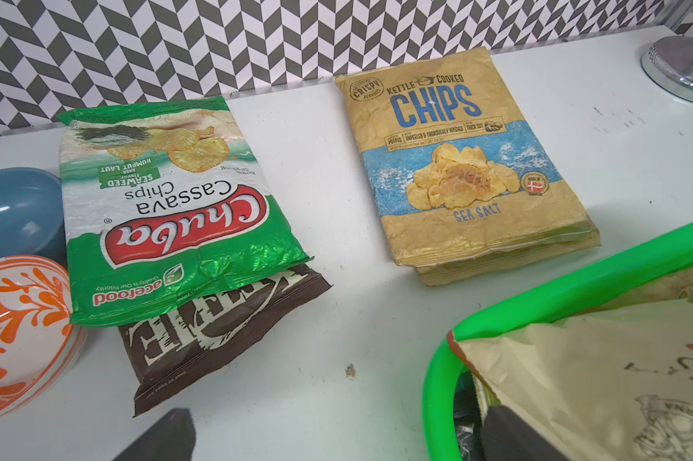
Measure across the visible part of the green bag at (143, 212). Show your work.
True size ≈ 19.8 cm
Endpoints: (65, 219), (275, 202)
Apparent size = √((275 − 65)² + (219 − 202)²) = 211 px
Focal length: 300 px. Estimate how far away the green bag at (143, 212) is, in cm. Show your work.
Depth = focal length × true size ÷ apparent size = 300 × 19.8 ÷ 211 = 28.2 cm
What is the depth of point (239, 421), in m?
0.256
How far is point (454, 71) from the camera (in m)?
0.425
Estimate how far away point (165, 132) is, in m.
0.380
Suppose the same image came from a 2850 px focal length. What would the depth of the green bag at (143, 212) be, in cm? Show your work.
Depth = focal length × true size ÷ apparent size = 2850 × 19.8 ÷ 211 = 267.4 cm
